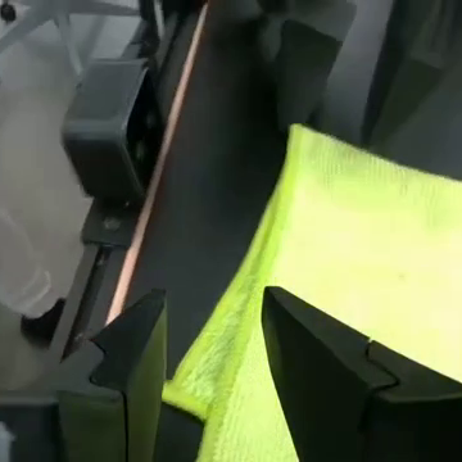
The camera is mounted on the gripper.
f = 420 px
Must the jaws be moved left so they line up with the lime green towel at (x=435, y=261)?
No
Along the gripper's forward direction, how far do the fingertips have left to the lime green towel in meters? Digits only.
0.059
